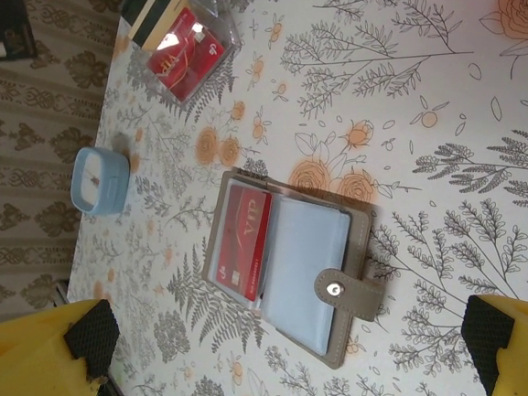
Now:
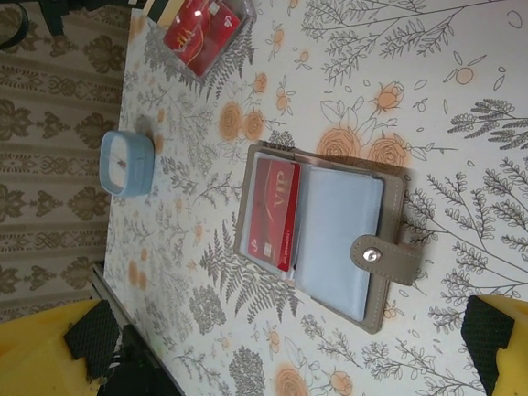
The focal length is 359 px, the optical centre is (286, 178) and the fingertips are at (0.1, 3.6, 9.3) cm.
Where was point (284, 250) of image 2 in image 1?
[251, 279]
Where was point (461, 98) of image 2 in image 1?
[426, 140]
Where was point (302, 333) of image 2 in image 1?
[265, 365]
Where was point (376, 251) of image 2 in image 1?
[339, 286]
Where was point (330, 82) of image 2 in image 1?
[305, 116]
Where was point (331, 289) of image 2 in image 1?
[296, 321]
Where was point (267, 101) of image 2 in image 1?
[244, 129]
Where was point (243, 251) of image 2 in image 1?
[211, 278]
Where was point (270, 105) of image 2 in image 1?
[246, 133]
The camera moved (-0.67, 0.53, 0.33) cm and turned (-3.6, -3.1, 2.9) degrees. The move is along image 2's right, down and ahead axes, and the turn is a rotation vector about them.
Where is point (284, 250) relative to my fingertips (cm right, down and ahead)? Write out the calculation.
In image 1: (251, 279)
Lens distortion: small
With the camera's turn undone = (251, 279) rotated by (3.6, 3.1, -2.9) degrees = (275, 256)
Parallax in x = 275 - 284 = -9 px, too small to triangulate
Depth ≈ 28.1 cm
Right of the camera = (x - centre x) · depth / focal length = (284 - 286) · 28.1 / 359 = -0.2 cm
Down from the camera = (y - centre y) · depth / focal length = (250 - 178) · 28.1 / 359 = 5.6 cm
From the fingertips = (right, down, depth) - fingertips = (-0.2, 5.6, 28.1) - (0.1, 3.6, 9.3) = (-0.3, 2.0, 18.8) cm
Between the fingers? no
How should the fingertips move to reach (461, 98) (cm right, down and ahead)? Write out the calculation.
In image 1: (426, 140)
Lens distortion: small, but the parallax is too slight for a reliable depth
Depth ≈ 19.6 cm
Right of the camera = (x - centre x) · depth / focal length = (461 - 286) · 19.6 / 359 = 9.6 cm
Down from the camera = (y - centre y) · depth / focal length = (98 - 178) · 19.6 / 359 = -4.4 cm
From the fingertips = (right, down, depth) - fingertips = (9.6, -4.4, 19.6) - (0.1, 3.6, 9.3) = (9.5, -8.0, 10.3) cm
Between the fingers? no
